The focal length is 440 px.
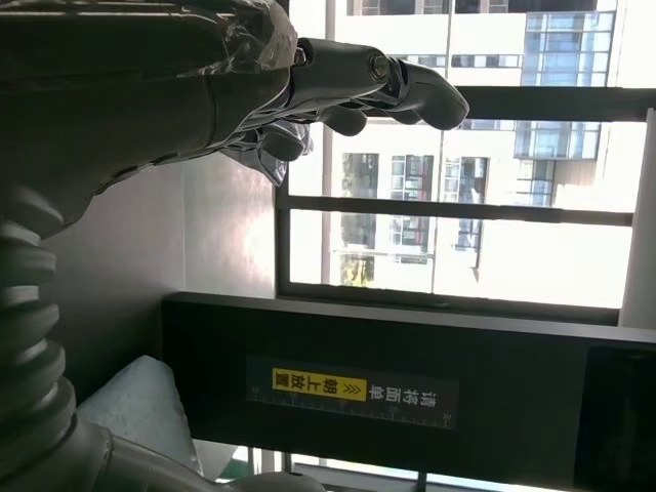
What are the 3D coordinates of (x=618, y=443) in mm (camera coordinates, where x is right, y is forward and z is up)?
(231, 331, -157)

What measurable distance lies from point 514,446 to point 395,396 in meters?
0.105

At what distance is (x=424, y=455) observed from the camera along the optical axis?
0.371 metres

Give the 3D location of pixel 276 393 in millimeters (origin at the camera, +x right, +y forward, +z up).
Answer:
(-46, 399, -132)

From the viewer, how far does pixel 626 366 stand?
324 mm

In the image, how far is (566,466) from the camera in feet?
1.125

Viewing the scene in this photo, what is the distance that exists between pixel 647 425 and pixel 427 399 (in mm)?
170

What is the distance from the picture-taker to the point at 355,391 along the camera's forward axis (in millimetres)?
380

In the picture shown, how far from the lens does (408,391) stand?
1.209 ft

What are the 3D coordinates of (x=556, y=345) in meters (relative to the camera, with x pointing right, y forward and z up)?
(0.180, 0.335, -0.079)

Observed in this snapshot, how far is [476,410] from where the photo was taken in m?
0.356

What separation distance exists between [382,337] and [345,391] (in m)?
0.059

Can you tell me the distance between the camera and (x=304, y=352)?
1.273ft

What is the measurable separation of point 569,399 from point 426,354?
117mm

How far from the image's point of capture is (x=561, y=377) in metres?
0.336

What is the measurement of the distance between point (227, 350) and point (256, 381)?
3.9 cm

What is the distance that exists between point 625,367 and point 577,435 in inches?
2.63

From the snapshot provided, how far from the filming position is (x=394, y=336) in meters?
0.367
